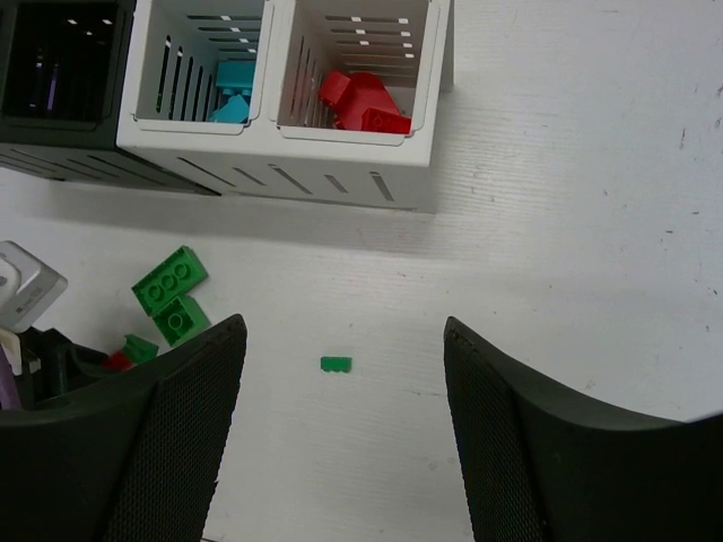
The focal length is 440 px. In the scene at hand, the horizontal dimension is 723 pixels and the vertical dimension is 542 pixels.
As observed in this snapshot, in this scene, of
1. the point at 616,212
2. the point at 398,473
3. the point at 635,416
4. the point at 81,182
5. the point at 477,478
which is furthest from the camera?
the point at 81,182

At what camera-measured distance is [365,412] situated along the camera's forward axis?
1.180 feet

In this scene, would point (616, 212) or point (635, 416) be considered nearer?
point (635, 416)

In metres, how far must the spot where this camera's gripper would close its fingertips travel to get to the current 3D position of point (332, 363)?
0.218

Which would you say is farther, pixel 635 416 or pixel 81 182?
pixel 81 182

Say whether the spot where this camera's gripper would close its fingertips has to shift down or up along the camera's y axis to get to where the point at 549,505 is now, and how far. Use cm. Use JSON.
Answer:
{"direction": "down", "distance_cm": 1.8}

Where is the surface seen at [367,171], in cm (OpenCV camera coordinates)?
(0.3, -6.0, 25.1)

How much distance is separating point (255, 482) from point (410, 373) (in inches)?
6.48

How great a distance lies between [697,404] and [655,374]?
34 mm

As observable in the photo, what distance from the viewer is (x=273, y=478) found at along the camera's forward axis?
0.373 meters

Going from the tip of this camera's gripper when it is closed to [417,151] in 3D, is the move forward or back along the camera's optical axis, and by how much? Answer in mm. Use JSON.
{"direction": "forward", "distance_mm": 79}

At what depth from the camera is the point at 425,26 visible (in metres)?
0.253

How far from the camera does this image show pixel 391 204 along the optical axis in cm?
34.1

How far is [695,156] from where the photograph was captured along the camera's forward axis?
31.9 cm

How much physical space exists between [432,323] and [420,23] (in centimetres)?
20.9

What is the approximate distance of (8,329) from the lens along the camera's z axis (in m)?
0.264

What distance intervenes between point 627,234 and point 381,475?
10.48 inches

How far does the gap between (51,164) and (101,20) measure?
0.384 ft

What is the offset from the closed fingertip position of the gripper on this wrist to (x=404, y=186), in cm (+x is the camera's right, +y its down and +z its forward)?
(3.3, -7.3, 12.7)

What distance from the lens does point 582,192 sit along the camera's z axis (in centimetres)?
33.3

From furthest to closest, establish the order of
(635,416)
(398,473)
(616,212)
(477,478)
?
(398,473) → (616,212) → (477,478) → (635,416)

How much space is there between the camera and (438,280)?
1.155 ft

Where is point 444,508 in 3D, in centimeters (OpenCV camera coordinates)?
(6.5, 18.1, 34.5)

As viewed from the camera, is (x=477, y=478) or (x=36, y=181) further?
(x=36, y=181)

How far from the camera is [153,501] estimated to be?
8.4cm

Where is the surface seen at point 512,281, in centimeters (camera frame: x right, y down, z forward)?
(11.6, 0.3, 34.1)

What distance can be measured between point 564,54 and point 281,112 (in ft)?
0.774
